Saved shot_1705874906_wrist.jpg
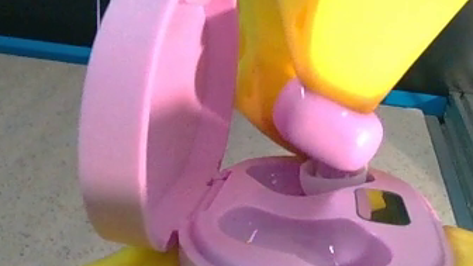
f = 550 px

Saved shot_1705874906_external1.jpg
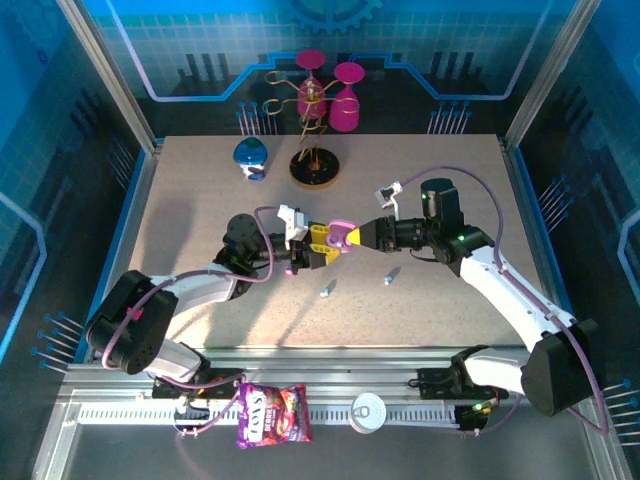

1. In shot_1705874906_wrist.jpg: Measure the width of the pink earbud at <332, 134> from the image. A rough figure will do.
0.01 metres.
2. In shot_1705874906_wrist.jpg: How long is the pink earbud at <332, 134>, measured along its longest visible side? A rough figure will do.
0.02 metres.
